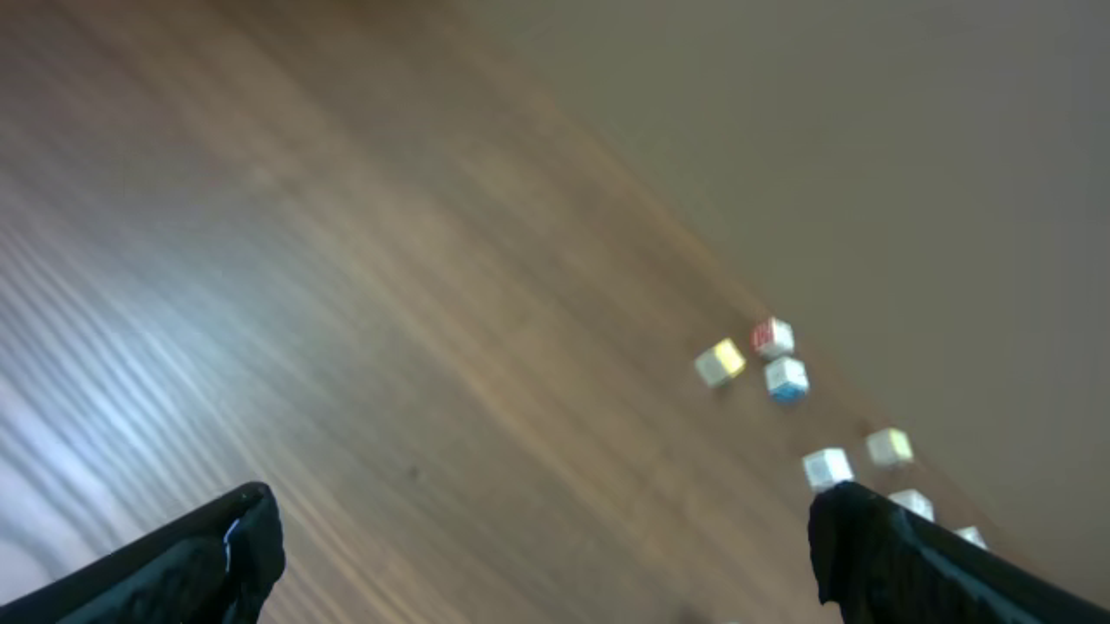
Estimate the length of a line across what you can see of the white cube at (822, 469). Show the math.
Physical size ≈ 4.0 cm
Edge pixels: (807, 475), (847, 461)
Size in pixels = √((847 − 807)² + (475 − 461)²) = 42 px
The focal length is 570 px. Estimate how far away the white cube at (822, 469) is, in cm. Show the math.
Distance from the camera = focal length × physical size / size in pixels = 570 × 4.0 / 42 = 54.3 cm
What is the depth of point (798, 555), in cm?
49.9
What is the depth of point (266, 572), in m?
0.09
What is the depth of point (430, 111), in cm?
56.3
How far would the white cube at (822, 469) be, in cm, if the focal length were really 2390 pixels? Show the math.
Distance from the camera = focal length × physical size / size in pixels = 2390 × 4.0 / 42 = 227.6 cm
